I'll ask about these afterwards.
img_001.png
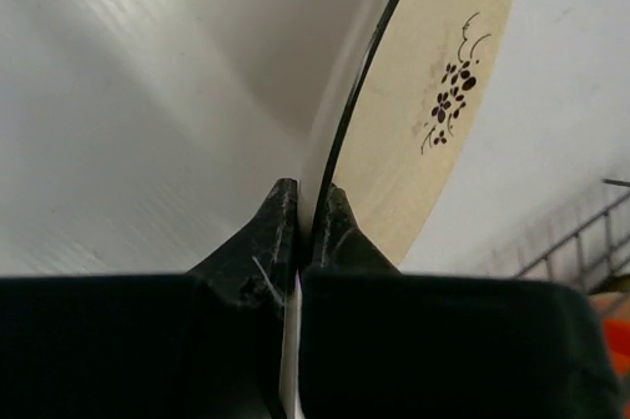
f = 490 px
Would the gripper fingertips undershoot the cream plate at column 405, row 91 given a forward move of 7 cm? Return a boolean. false
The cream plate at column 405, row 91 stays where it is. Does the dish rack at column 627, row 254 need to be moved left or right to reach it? left
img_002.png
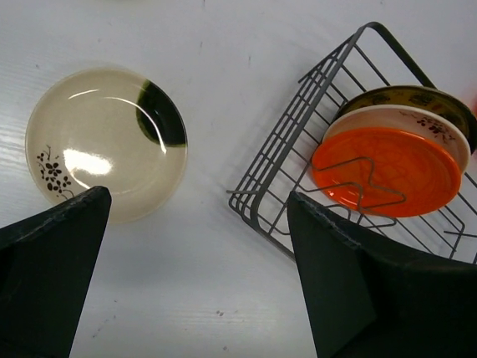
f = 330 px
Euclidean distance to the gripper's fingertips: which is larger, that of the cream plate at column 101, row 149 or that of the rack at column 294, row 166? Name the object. the rack
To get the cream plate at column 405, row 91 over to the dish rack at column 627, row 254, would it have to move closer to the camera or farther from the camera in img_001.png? farther
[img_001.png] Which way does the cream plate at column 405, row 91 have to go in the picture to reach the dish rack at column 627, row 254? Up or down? down
